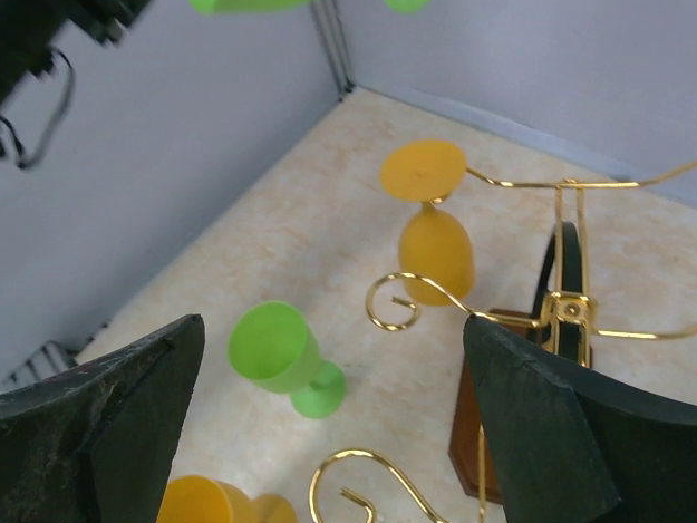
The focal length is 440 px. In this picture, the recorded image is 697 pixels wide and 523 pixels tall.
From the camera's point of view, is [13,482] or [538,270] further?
[538,270]

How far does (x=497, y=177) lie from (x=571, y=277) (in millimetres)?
439

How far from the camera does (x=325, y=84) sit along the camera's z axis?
0.884 meters

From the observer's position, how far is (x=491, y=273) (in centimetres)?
58.0

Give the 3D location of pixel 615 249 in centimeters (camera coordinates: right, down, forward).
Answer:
(34.0, -1.6, 55.5)

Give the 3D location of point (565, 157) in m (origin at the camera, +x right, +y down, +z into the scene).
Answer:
(0.327, -0.156, 0.655)

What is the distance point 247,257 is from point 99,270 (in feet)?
0.840

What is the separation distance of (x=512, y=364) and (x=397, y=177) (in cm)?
28.5

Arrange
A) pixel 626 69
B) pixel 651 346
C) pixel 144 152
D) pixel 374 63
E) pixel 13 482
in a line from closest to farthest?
pixel 13 482 < pixel 651 346 < pixel 626 69 < pixel 144 152 < pixel 374 63

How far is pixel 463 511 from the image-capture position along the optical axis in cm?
44.7

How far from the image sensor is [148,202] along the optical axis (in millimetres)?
732

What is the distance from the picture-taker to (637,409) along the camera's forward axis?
0.234 ft

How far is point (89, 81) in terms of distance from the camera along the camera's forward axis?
0.587 metres

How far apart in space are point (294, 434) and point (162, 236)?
0.448 meters

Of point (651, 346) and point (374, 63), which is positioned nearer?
point (651, 346)

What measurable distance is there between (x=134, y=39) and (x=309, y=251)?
1.264 ft

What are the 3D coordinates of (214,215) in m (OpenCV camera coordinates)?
(-0.257, -0.088, 0.837)

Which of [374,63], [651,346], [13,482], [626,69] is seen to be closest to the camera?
[13,482]

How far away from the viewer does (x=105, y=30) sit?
249mm

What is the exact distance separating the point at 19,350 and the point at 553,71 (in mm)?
909

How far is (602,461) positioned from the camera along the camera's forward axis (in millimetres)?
73

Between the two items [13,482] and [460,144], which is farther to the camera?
[460,144]

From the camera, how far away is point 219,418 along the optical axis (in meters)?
0.568
